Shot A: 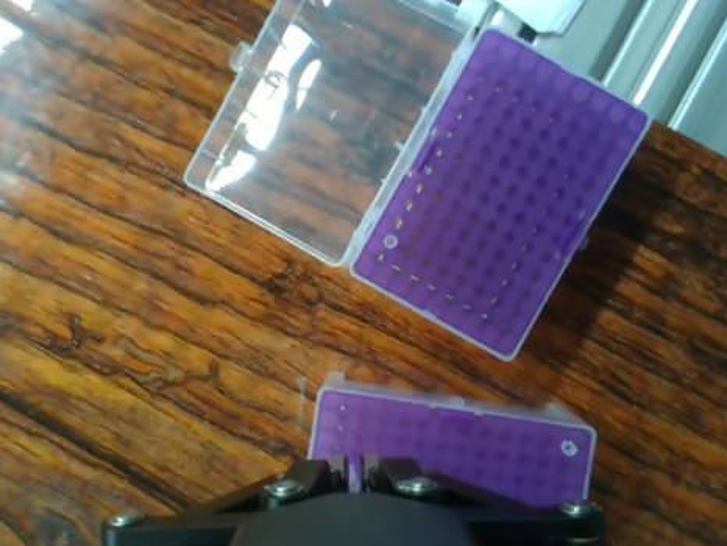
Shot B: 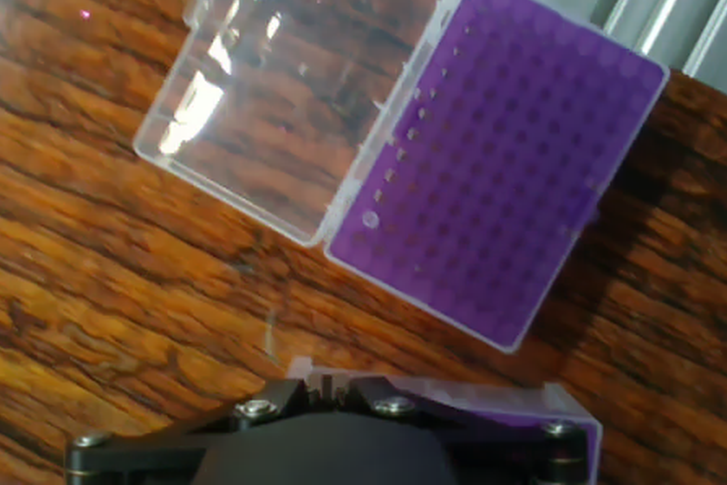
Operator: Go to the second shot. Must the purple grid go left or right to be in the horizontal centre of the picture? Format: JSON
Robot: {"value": "left"}
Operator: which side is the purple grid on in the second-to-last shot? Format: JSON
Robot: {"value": "right"}
